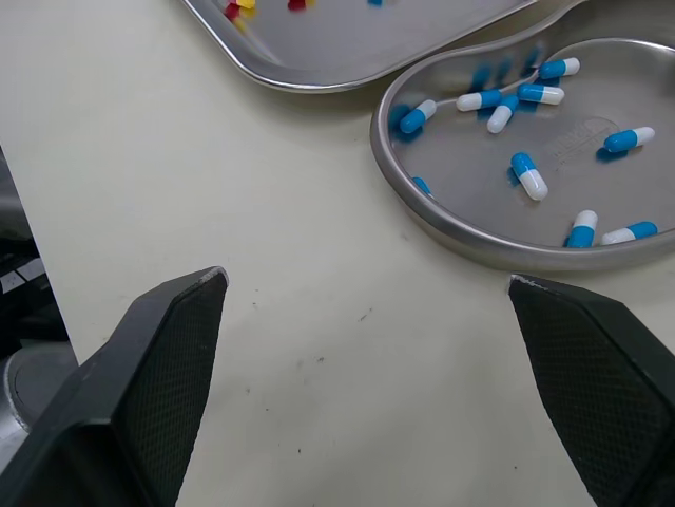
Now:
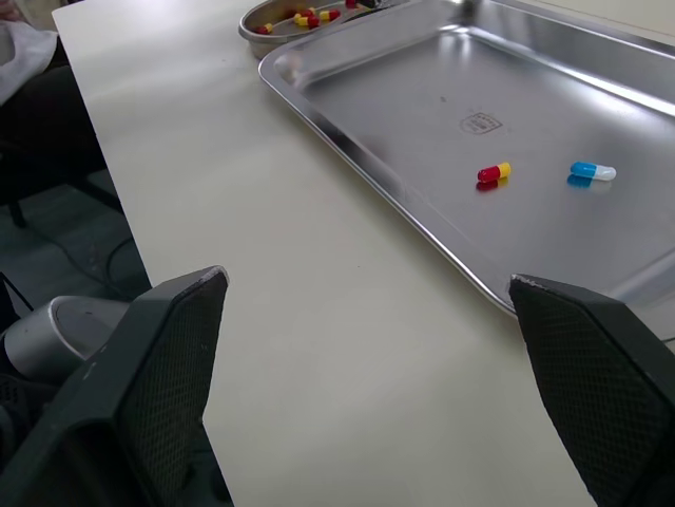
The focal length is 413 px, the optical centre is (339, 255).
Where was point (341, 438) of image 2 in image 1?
[122, 184]
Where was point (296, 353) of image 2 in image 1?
[100, 133]
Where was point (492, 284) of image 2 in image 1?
[239, 59]
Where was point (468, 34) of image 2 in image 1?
out of view
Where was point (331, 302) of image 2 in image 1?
[137, 97]
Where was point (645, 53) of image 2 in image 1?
out of view
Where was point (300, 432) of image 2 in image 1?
[92, 183]
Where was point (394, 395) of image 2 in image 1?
[169, 155]
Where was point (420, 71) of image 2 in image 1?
out of view
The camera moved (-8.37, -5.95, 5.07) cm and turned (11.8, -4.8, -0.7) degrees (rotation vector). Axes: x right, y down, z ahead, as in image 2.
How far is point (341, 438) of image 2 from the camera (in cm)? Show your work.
Match in image 1: (122, 184)
Lens distortion: small
With the camera's turn undone = (122, 184) rotated by (-11.8, 4.8, 0.7) degrees = (167, 269)
Shift in x = 167 - 341 = -174 px
Pixels from centre = 167 - 339 = -172 px
Depth = (focal length * move right - pixels from centre * move ahead) / shift = (413 * (-8.37) - (-172) * 5.07) / (-174) = (-3456.81 - (-872.04)) / (-174) = -2584.77 / (-174) = 14.9 cm
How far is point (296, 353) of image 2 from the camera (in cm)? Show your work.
Match in image 1: (100, 133)
Lens distortion: small
With the camera's turn undone = (100, 133) rotated by (-11.8, 4.8, 0.7) degrees = (153, 222)
Shift in x = 153 - 296 = -143 px
Pixels from centre = 153 - 339 = -186 px
Depth = (focal length * move right - pixels from centre * move ahead) / shift = (413 * (-8.37) - (-186) * 5.07) / (-143) = (-3456.81 - (-943.02)) / (-143) = -2513.79 / (-143) = 17.6 cm
